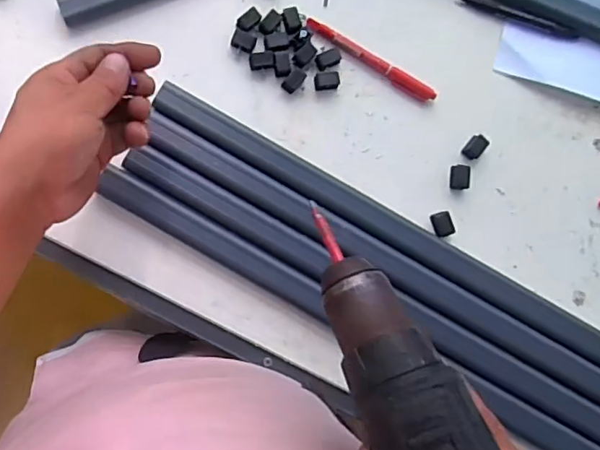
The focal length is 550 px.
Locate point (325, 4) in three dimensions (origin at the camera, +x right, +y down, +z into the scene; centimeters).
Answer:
(2.3, -21.2, 52.0)

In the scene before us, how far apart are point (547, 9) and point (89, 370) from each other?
538mm

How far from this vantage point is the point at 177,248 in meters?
0.50

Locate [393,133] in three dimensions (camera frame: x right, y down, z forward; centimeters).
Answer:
(8.5, -8.8, 53.1)

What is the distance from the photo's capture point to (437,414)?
261mm

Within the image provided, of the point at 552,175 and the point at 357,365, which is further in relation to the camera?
the point at 552,175

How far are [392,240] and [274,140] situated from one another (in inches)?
5.54

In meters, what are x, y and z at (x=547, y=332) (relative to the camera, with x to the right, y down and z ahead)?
(0.218, 0.094, 0.541)

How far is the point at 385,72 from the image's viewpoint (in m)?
0.53

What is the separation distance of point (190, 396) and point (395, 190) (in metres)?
0.27

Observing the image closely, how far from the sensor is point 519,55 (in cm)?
55.2

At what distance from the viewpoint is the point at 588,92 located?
1.838 feet

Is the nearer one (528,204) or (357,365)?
(357,365)

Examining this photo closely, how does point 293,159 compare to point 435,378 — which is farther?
point 293,159

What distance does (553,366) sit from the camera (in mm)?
542

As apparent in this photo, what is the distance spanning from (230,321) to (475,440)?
0.909 feet

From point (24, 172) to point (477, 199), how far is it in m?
0.40

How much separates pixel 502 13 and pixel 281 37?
0.22m

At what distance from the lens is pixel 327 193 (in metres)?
0.51

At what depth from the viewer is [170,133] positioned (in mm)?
483

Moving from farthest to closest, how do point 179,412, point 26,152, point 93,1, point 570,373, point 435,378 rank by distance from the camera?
1. point 570,373
2. point 93,1
3. point 179,412
4. point 26,152
5. point 435,378

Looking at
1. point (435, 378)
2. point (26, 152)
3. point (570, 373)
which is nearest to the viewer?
point (435, 378)

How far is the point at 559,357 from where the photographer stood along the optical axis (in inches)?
21.28
